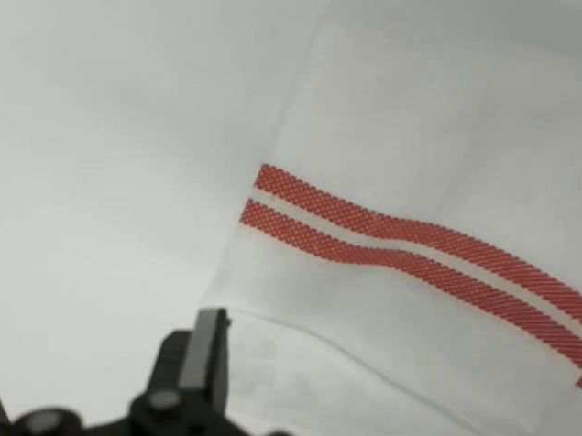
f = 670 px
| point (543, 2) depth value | 22.5 centimeters. |
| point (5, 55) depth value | 26.9 centimeters. |
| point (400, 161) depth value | 25.3 centimeters. |
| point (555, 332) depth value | 25.5 centimeters. |
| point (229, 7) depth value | 24.5 centimeters. |
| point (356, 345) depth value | 27.8 centimeters. |
